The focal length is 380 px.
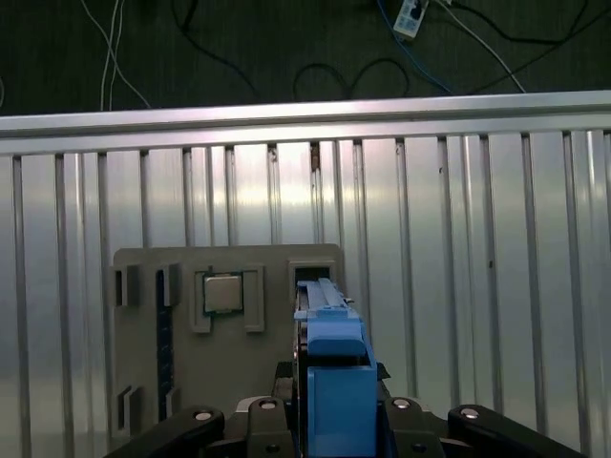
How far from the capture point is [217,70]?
3.945ft

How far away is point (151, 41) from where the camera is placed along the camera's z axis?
1.204m

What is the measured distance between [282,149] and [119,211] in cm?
16.2

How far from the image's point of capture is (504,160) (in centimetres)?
35.6

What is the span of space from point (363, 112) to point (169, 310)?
0.831 ft

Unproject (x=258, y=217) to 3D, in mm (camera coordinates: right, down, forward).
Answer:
(-42, -15, 353)

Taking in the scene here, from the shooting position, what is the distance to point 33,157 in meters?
0.352

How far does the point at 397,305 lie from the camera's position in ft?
1.153

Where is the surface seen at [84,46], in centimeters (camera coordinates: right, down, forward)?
(-70.5, -60.4, 120.7)

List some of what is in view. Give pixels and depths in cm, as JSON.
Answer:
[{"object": "disk", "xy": [335, 367], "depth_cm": 11.6}, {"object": "slatted aluminium table", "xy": [459, 239], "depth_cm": 35.4}, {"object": "small processor chip", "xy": [221, 292], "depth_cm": 33.1}]

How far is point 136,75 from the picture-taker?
3.950 feet

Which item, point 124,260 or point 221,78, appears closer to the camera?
point 124,260

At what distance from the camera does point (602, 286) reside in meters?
0.354

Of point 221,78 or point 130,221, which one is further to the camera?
point 221,78

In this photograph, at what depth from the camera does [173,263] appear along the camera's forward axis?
33.9cm

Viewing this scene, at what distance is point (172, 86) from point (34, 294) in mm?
1017

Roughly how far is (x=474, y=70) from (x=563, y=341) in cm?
110.9
